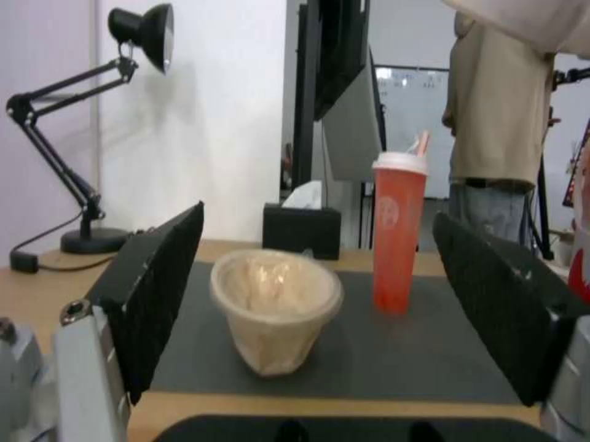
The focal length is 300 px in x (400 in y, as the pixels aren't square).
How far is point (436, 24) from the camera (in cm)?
281.7
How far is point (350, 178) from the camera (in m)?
2.03
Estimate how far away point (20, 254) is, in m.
0.54
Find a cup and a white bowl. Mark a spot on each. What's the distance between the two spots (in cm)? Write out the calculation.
Cup: at (400, 172), depth ≈ 43.7 cm
White bowl: at (277, 298), depth ≈ 41.8 cm
Gap in the image plane ≈ 22.6 cm
Depth gap = 43.7 - 41.8 = 1.9 cm
Straight-line distance = √(gap in the image plane² + depth gap²) = √(22.6² + 1.9²) = 22.7 cm
